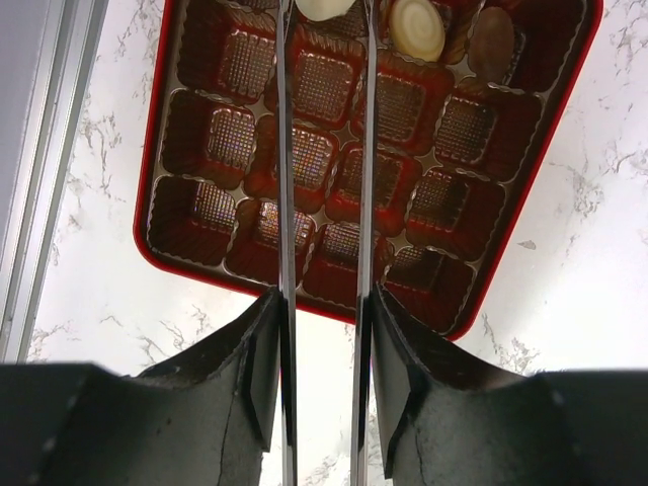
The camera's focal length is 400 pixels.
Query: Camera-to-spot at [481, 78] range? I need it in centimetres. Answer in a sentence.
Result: It's about 18.5 cm away.
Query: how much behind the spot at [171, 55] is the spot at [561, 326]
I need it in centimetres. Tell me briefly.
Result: Roughly 8.0 cm farther from the camera.
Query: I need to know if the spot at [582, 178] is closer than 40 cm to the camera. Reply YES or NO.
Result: YES
